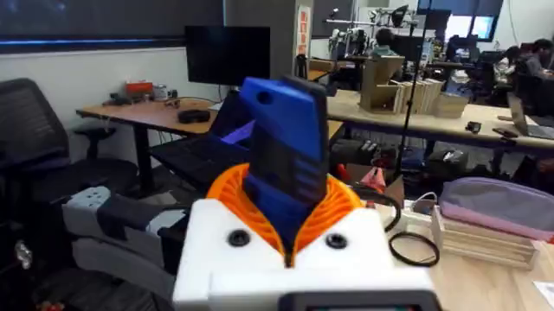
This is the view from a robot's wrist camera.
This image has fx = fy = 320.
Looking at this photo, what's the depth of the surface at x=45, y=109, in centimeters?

164.4 cm

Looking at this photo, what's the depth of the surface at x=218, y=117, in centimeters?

120.3 cm

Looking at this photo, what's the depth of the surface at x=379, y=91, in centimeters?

215.7 cm

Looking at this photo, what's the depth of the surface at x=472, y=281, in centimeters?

60.8 cm

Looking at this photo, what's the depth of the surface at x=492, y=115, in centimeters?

224.8 cm

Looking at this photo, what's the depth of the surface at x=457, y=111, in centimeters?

212.2 cm

